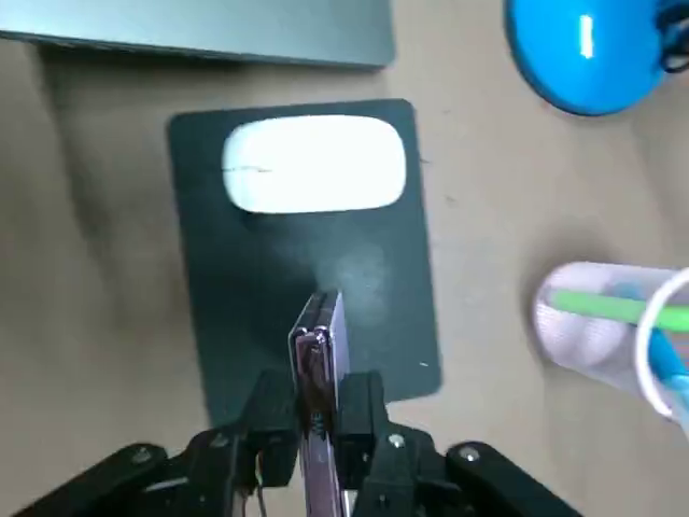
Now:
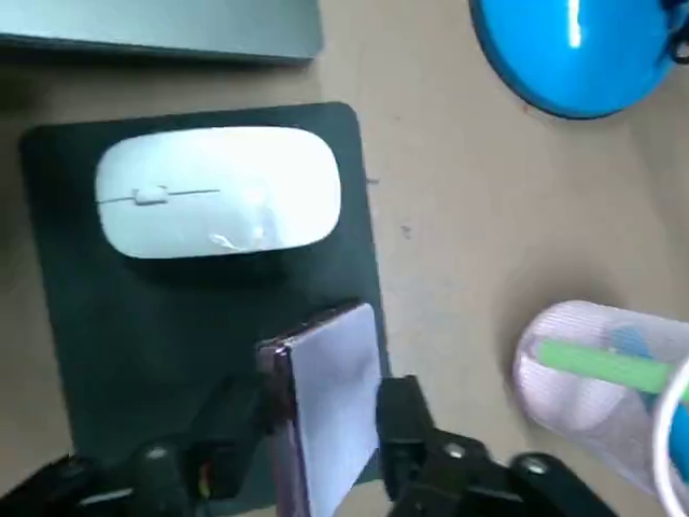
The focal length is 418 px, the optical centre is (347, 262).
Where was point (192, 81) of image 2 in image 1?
[293, 80]
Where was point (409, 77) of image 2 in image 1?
[456, 80]
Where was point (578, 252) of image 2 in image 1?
[586, 223]
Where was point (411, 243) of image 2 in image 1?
[454, 210]
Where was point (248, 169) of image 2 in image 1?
[340, 147]
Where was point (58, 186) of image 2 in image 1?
[195, 158]
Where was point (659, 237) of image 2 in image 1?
[652, 213]
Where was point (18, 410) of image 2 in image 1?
[162, 324]
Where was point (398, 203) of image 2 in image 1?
[445, 178]
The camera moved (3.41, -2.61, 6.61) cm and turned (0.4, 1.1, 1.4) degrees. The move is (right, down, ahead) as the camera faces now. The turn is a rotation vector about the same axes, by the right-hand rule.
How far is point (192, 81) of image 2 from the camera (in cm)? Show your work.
In image 1: (293, 80)
Lens distortion: small
Corrected for the turn = (293, 80) rotated by (-0.4, -1.1, -1.4) degrees = (281, 84)
Disparity in x = 281 − 192 = 89 px
Pixels from centre = 281 − 347 = -66 px
Depth = (focal length × move right − pixels from centre × move ahead) ÷ disparity = (418 × 3.41 − (-66) × 6.61) ÷ 89 = (1425.38 − (-436.26)) ÷ 89 = 1861.64 ÷ 89 = 20.9 cm
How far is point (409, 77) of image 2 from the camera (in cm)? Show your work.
In image 1: (456, 80)
Lens distortion: small
Corrected for the turn = (456, 80) rotated by (-0.4, -1.1, -1.4) degrees = (443, 82)
Disparity in x = 443 − 409 = 34 px
Pixels from centre = 443 − 347 = 96 px
Depth = (focal length × move right − pixels from centre × move ahead) ÷ disparity = (418 × 3.41 − 96 × 6.61) ÷ 34 = (1425.38 − 634.56) ÷ 34 = 790.82 ÷ 34 = 23.3 cm
